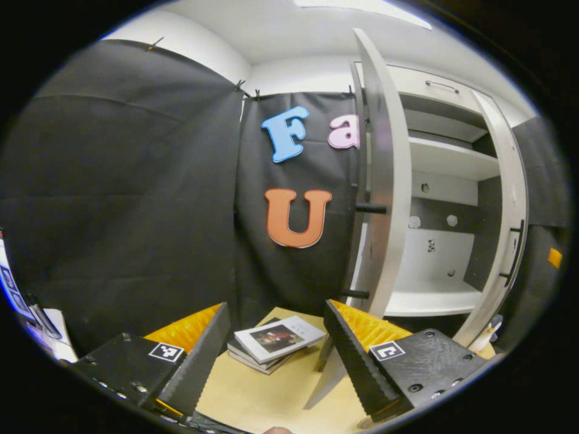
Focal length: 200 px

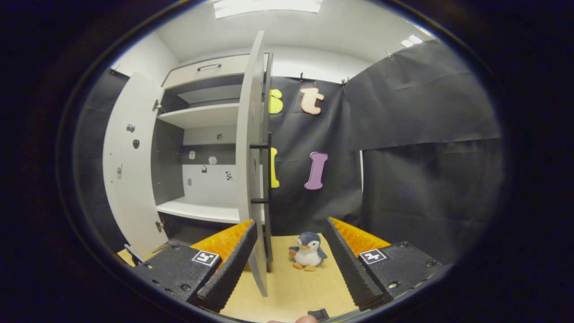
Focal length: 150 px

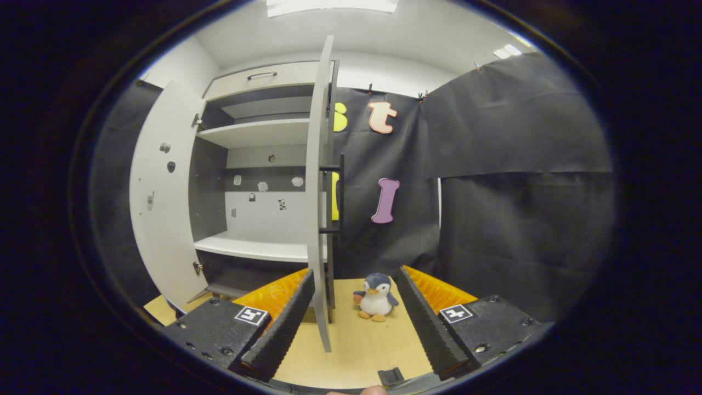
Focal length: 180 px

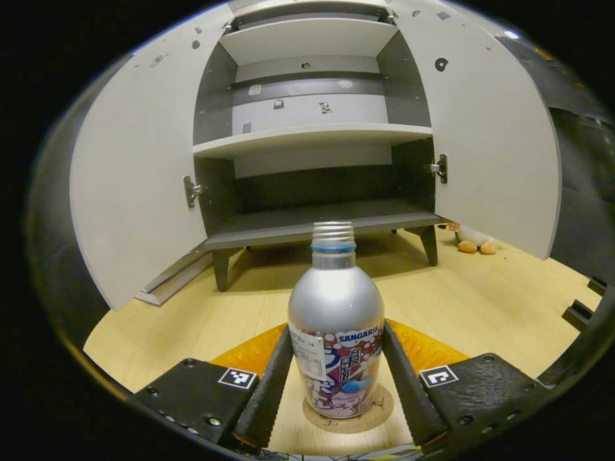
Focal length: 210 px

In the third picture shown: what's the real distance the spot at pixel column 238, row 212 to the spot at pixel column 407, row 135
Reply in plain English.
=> It's about 113.0 centimeters.
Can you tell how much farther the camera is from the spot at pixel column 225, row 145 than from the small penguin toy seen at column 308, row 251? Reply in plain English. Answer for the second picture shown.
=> Around 11.2 centimeters deeper.
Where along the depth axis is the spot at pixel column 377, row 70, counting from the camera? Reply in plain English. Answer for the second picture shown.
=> 63.0 centimeters.
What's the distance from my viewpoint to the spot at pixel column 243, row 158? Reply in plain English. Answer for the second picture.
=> The camera is 20.4 centimeters from the spot at pixel column 243, row 158.
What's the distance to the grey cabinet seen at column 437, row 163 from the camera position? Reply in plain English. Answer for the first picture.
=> Close to 42.5 centimeters.
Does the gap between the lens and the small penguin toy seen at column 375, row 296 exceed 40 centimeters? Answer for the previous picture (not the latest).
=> yes
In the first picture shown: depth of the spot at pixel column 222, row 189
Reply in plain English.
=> I'd estimate 87.9 centimeters.
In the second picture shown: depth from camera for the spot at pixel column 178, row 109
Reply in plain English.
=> That's 55.2 centimeters.
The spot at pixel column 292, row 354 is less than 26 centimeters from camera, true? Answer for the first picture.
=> no
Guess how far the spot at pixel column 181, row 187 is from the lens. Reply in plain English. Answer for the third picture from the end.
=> Its depth is about 66.5 centimeters.
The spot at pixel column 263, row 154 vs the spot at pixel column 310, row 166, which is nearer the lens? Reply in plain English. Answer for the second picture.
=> Should be the spot at pixel column 263, row 154.
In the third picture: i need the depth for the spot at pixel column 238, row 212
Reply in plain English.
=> 71.9 centimeters.
